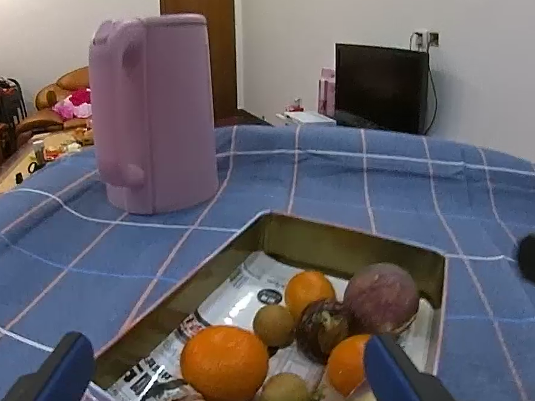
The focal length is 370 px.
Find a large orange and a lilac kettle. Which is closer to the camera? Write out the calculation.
Large orange: at (225, 361), depth ~ 17.9 cm
Lilac kettle: at (147, 65), depth ~ 33.1 cm
Depths: 17.9 < 33.1
Closer: large orange
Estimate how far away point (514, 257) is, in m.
0.30
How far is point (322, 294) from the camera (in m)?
0.23
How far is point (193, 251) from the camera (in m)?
0.33
